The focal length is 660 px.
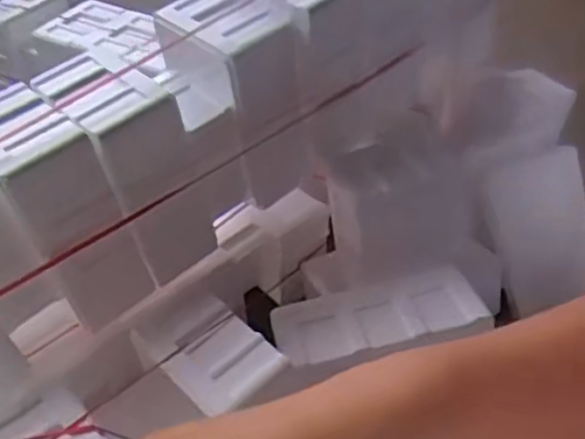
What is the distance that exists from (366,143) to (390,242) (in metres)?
0.225

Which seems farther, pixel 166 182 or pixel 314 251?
pixel 314 251

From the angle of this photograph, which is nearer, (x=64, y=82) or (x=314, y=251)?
(x=64, y=82)

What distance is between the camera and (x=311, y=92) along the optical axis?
1.289 m

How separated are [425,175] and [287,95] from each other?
334mm

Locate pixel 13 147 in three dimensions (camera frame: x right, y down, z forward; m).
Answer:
(-0.415, -0.107, 0.988)

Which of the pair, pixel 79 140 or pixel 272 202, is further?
pixel 272 202

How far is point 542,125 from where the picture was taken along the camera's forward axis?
160.5cm

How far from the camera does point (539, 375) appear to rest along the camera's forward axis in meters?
0.270

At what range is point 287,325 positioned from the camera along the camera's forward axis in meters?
1.242

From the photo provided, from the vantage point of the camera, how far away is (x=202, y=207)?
128.8 centimetres

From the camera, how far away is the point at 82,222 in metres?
1.115

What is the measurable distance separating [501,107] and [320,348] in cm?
77.3

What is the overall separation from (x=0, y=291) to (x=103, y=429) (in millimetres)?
288

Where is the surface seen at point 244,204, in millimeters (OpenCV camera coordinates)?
(-100, -31, 1375)

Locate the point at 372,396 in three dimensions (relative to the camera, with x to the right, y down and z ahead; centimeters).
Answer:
(2.8, 6.2, 22.9)

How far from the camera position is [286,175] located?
140.1 cm

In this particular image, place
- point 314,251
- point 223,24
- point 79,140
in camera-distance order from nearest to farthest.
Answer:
point 79,140, point 223,24, point 314,251

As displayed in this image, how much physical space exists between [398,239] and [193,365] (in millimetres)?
582

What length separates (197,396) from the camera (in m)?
1.018

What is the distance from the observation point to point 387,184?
1347 millimetres

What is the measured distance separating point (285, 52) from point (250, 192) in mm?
310

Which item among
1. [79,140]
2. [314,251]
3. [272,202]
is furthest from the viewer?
[314,251]
